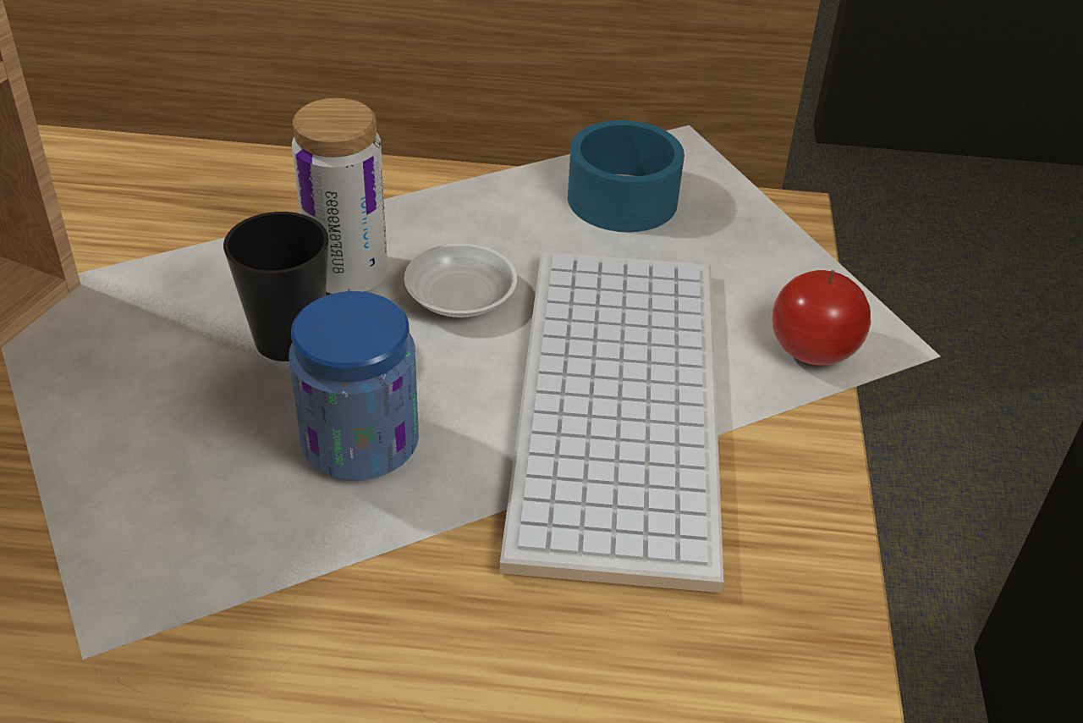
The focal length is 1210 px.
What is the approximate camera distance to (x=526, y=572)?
27.88 inches

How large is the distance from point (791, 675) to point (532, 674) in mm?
143

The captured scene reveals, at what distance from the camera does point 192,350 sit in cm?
84.6

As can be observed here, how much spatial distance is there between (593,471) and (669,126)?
69.3 cm

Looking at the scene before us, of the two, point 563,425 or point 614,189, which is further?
point 614,189

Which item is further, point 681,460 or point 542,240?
point 542,240

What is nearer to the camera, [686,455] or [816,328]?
[686,455]

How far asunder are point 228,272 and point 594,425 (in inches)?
12.57

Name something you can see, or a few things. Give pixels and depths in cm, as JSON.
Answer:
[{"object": "keyboard", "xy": [618, 427], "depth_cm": 78.7}, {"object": "jar", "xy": [343, 189], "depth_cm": 82.8}]

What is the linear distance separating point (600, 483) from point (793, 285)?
20.8 centimetres

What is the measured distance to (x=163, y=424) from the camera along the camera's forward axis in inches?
31.19

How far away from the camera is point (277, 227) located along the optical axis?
831 mm

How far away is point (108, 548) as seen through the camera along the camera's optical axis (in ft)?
2.347

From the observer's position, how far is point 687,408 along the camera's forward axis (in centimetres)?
79.8

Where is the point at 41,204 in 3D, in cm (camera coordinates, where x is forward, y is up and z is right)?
(83.6, 10.8, -34.6)

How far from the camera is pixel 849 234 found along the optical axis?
205.4 cm

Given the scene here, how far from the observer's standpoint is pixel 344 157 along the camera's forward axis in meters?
0.817

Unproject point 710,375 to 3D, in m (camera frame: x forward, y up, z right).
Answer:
(0.828, -0.010, 0.115)
